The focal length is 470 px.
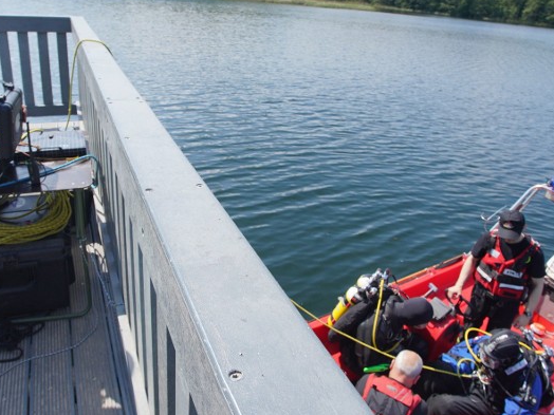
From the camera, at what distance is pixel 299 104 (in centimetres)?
1561

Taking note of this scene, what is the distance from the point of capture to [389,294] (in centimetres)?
424

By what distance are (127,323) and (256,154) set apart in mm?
9123

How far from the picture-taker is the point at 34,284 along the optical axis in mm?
2422

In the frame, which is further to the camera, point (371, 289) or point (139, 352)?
point (371, 289)

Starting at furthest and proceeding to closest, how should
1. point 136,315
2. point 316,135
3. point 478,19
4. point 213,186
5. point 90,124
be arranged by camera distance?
point 478,19 → point 316,135 → point 213,186 → point 90,124 → point 136,315

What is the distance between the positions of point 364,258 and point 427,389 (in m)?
3.97

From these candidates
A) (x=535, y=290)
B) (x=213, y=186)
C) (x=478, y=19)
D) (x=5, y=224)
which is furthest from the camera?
(x=478, y=19)

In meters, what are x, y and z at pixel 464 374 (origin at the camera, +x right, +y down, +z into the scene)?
(1.56, 1.40, 4.08)

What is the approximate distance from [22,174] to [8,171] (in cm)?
7

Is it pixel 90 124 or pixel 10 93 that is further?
pixel 90 124

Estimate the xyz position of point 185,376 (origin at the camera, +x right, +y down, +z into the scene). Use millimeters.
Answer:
(-211, 388, 1081)

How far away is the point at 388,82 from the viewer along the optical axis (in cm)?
2026

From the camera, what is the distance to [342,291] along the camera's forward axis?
7.05 meters

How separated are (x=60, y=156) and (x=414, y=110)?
50.9ft

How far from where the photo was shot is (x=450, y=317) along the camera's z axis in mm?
4676

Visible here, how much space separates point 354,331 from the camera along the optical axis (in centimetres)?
405

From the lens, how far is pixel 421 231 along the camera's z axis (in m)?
9.18

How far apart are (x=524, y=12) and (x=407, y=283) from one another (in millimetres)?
88596

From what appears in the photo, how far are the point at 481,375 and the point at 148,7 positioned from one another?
1712 inches

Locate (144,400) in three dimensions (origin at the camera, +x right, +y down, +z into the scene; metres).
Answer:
(-0.56, 0.82, 1.99)

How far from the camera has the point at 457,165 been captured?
41.2ft

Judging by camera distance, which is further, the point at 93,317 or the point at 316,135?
the point at 316,135
